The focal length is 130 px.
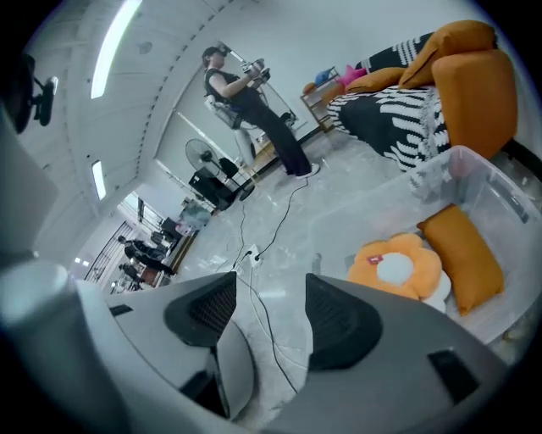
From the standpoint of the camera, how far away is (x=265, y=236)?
1097 mm

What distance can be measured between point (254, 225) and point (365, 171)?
1137 millimetres

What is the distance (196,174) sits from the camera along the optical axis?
94.57 inches

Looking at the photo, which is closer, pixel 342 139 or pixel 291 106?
pixel 342 139

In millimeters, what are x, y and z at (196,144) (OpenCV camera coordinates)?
(-1301, -1166, 1876)

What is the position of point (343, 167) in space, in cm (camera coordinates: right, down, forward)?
(60.0, -37.4, 96.2)

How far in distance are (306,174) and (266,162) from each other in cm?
159.3

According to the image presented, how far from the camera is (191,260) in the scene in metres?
2.285

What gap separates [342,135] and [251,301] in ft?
6.431

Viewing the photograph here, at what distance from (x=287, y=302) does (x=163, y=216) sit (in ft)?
19.703

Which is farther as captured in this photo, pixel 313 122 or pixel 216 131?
pixel 216 131

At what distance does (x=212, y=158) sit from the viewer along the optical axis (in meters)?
2.086

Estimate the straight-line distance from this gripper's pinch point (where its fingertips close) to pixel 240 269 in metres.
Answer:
0.992

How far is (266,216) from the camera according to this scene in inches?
52.22

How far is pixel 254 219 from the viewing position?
148.3cm

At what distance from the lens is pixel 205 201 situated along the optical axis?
11.492 ft

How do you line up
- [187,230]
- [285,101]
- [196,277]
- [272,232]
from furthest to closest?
[187,230], [285,101], [196,277], [272,232]

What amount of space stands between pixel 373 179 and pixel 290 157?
746 millimetres

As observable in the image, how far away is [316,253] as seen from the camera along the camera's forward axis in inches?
26.00

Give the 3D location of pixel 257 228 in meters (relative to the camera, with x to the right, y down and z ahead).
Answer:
(-0.145, 0.169, 1.288)

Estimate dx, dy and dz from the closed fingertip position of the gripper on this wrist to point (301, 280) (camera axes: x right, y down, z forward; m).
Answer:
(0.163, 0.304, 0.505)

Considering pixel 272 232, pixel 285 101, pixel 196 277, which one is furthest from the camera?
pixel 285 101

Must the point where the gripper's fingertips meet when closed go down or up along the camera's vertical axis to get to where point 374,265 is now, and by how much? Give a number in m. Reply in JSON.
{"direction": "down", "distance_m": 0.125}

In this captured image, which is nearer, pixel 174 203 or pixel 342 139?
pixel 342 139

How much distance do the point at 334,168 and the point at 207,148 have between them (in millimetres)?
2069

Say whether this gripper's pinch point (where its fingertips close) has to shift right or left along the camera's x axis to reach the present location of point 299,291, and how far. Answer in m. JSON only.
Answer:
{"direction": "right", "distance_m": 0.145}

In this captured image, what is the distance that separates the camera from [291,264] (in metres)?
0.719
